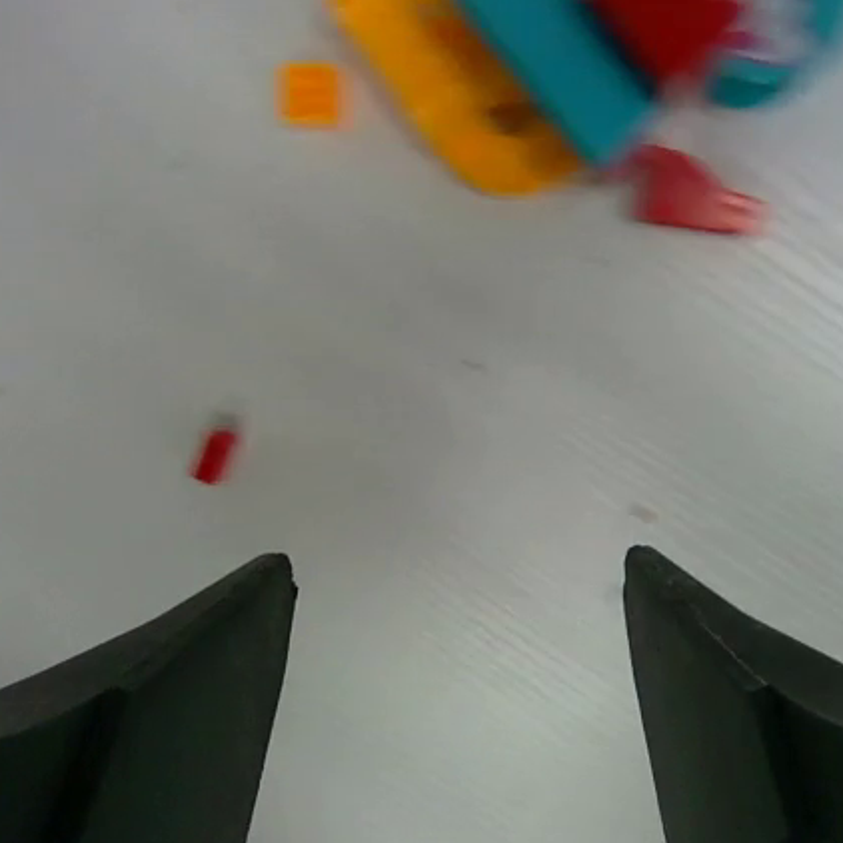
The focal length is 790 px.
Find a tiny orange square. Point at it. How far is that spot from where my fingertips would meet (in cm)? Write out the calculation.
Where the fingertips would meet: at (457, 567), depth ~ 14.9 cm
Tiny orange square: at (310, 90), depth ~ 22.0 cm
Forward = object depth - fingertip depth = 22.0 - 14.9 = 7.1 cm
Right of the fingertips ~ -4.4 cm
Down from the fingertips ~ -12.4 cm
Straight-line distance = sqrt(forward**2 + right**2 + down**2) = sqrt(7.1**2 + (-4.4)**2 + (-12.4)**2) = 15.0 cm
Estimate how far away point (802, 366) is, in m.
0.230
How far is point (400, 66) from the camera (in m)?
0.210
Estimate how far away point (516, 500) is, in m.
0.249
